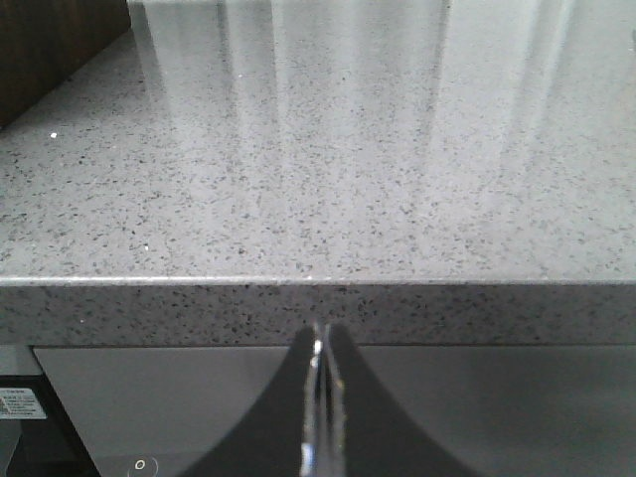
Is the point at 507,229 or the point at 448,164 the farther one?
the point at 448,164

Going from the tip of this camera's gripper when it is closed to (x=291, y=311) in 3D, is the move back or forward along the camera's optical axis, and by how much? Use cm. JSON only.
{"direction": "forward", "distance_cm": 8.9}

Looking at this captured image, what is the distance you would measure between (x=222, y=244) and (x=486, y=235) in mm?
119

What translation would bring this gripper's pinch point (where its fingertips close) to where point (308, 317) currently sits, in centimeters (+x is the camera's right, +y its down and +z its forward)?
(-0.6, 0.6, 9.1)

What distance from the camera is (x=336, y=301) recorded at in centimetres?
20.3

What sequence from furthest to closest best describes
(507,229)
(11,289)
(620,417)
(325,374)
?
(620,417) → (507,229) → (11,289) → (325,374)

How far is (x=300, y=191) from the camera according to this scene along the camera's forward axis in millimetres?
249

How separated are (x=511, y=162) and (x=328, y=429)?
0.709ft

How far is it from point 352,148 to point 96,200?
141 millimetres

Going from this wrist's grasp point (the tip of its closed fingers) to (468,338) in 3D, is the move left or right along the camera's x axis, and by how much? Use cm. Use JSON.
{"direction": "right", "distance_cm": 6.4}

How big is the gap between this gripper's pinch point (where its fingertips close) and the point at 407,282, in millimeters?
87

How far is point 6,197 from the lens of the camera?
0.809 feet

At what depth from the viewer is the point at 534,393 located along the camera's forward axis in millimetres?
237

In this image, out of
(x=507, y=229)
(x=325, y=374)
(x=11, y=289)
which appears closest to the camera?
(x=325, y=374)

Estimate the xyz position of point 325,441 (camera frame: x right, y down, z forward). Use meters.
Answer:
(0.001, 0.044, 0.101)

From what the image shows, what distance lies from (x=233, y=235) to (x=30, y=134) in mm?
170

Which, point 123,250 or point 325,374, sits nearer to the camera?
point 325,374

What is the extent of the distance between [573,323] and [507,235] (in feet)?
0.149

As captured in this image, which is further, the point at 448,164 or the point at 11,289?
the point at 448,164

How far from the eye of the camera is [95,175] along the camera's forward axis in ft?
0.863

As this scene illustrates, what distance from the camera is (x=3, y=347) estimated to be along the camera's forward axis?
22.6 cm

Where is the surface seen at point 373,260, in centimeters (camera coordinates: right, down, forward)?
(2.2, 1.4, 20.6)

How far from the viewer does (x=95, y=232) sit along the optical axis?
22.3 cm

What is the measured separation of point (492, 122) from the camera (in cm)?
31.4

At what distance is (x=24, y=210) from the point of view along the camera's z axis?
237 millimetres

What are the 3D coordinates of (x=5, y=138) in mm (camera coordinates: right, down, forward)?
(-191, -54, 297)

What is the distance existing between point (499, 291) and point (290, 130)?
0.164 meters
